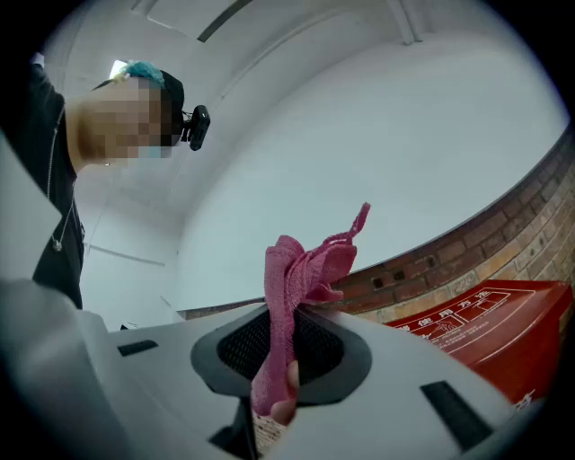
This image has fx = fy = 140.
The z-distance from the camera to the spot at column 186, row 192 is 175 cm.
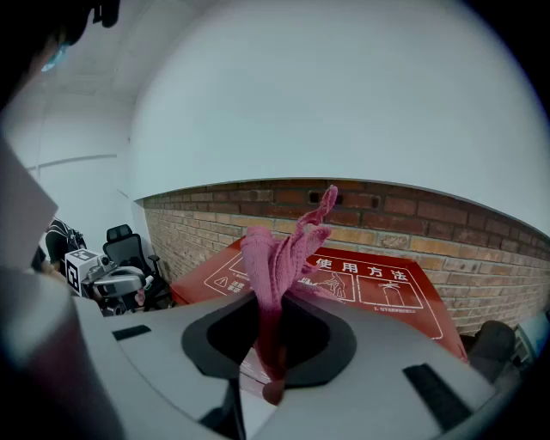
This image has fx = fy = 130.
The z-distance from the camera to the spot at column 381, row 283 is 13 cm.
